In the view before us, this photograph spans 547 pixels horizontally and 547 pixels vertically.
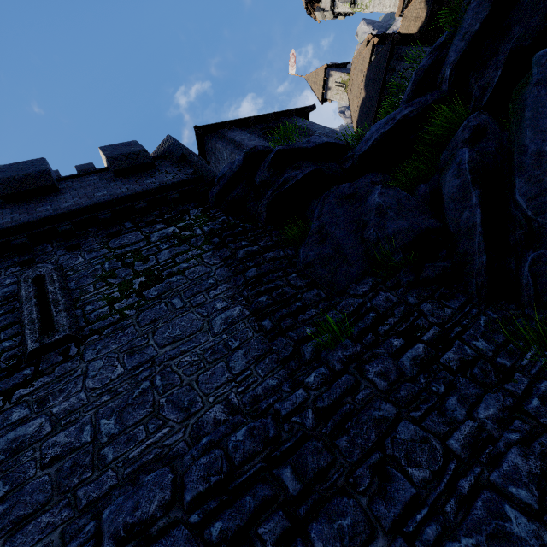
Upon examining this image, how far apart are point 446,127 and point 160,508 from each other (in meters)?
8.76

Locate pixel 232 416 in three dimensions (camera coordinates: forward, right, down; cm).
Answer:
(415, -63, 217)

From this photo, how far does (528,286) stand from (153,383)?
6.61 metres

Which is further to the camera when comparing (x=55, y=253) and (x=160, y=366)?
(x=55, y=253)

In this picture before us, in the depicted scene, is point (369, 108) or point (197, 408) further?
point (369, 108)

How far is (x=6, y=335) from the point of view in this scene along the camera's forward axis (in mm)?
5164

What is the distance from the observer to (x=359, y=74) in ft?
81.7

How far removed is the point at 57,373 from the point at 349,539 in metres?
4.90

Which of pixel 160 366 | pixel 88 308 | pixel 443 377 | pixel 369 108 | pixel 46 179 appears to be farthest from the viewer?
pixel 369 108

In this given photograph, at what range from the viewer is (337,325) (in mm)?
4965

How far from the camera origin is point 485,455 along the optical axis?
3291mm

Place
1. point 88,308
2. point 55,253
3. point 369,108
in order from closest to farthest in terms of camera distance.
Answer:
point 88,308
point 55,253
point 369,108

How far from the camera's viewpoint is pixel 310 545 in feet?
9.20

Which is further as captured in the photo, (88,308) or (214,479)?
(88,308)

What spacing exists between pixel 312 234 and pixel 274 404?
13.1 ft

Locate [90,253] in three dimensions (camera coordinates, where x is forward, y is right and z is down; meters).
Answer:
(6.94, -4.65, -0.51)

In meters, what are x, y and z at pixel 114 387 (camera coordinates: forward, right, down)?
(4.46, -2.59, 1.86)

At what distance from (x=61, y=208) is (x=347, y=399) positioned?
884 centimetres

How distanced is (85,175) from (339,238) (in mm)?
8850

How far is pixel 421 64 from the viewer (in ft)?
26.0

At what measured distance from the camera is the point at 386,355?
14.4 feet

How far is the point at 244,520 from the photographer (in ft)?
9.57

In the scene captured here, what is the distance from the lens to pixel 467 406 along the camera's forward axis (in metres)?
3.70
